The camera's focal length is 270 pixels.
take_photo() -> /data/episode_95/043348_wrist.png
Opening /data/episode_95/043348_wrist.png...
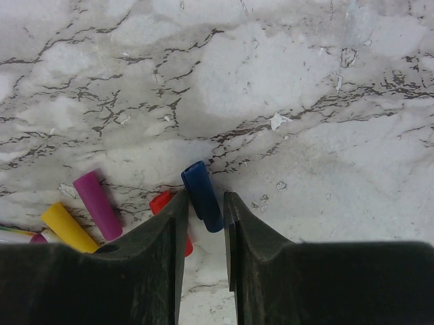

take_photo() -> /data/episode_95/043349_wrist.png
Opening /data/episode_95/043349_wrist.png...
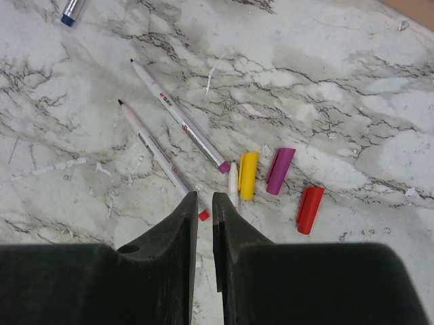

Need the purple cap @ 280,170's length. ~40 millimetres
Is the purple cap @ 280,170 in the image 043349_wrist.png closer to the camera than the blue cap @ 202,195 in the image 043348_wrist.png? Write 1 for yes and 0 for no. 0
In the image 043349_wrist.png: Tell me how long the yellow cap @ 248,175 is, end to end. ~41 millimetres
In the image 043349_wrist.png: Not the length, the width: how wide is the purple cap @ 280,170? ~15 millimetres
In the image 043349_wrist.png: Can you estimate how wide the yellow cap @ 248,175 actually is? ~15 millimetres
